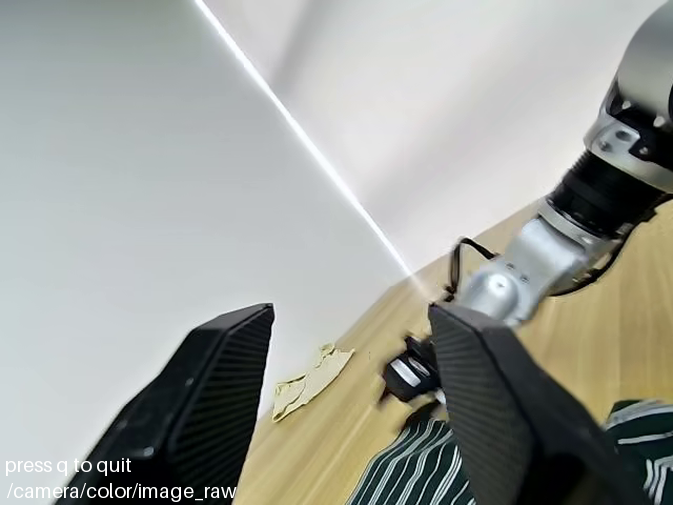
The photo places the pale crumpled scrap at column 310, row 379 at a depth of 0.740 meters.
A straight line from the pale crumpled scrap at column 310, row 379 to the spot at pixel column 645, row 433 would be 0.612 meters long.
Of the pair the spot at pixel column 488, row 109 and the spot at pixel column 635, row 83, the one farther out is the spot at pixel column 488, row 109.
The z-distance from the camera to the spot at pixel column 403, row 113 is 0.829 meters.
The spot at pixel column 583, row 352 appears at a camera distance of 0.322 meters.
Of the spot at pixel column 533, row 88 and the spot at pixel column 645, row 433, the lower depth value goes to the spot at pixel column 645, row 433.
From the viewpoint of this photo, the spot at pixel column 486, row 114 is 0.728 meters away.
